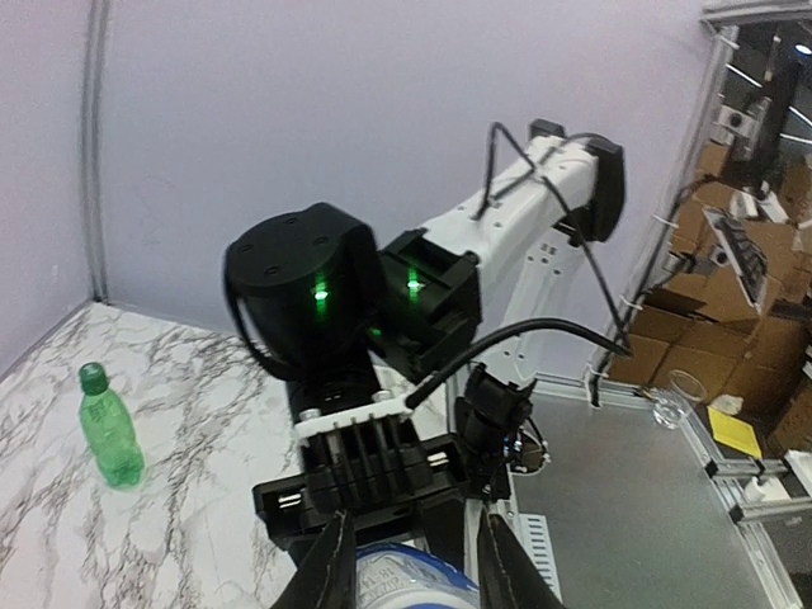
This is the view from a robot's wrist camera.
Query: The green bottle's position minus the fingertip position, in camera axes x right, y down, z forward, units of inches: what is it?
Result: [-12.6, 2.2, 10.3]
